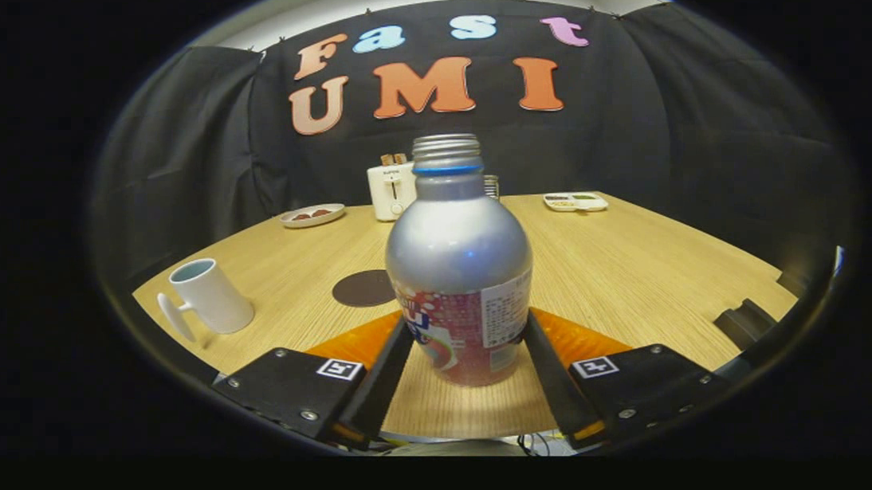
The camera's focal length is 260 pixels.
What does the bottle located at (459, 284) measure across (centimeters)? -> Around 6.4 centimeters across.
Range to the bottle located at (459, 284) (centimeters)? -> Roughly 9.7 centimeters.
